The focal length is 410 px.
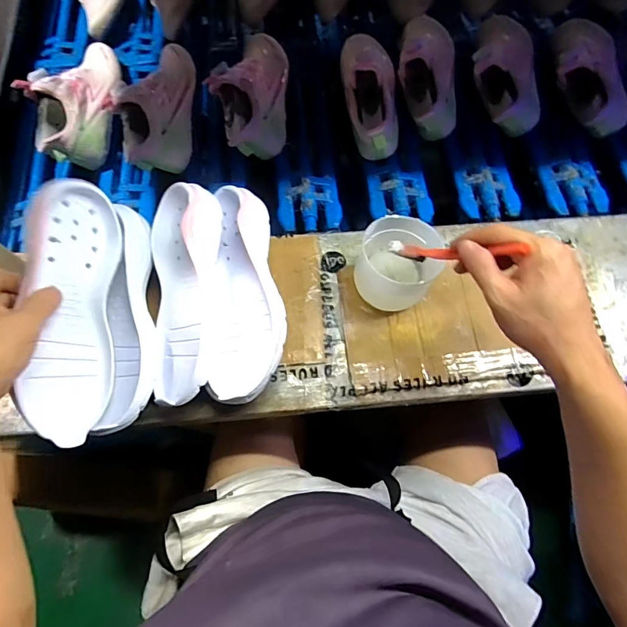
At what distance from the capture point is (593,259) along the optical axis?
1.850 feet

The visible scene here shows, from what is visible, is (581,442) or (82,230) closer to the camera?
(581,442)

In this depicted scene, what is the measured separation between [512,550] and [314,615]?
394 millimetres

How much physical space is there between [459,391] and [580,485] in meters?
0.169

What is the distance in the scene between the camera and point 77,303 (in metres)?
0.414

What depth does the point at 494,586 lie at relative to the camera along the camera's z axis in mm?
472

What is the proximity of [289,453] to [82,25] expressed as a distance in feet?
2.831

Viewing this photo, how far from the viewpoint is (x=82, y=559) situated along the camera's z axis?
106.3 centimetres

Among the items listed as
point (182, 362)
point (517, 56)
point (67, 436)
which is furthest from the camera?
point (517, 56)

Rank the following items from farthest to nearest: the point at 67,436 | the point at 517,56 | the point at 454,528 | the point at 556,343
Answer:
the point at 517,56
the point at 454,528
the point at 67,436
the point at 556,343

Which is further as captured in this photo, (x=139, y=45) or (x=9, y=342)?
(x=139, y=45)

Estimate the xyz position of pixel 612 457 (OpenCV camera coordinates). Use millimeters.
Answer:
(221, 106, 305)

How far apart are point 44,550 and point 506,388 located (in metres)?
1.153

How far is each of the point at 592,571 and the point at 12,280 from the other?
0.568 metres

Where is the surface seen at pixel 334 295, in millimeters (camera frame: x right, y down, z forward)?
(27, -24, 533)

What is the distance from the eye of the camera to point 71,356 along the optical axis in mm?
408

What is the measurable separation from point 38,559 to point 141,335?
93.9 cm

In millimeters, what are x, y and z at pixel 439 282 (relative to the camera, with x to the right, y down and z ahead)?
(165, -40, 539)

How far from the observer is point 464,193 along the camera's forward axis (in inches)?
24.90

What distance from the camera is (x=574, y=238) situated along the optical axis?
0.570 meters

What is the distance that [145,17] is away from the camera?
0.769m

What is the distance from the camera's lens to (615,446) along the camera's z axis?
11.93 inches
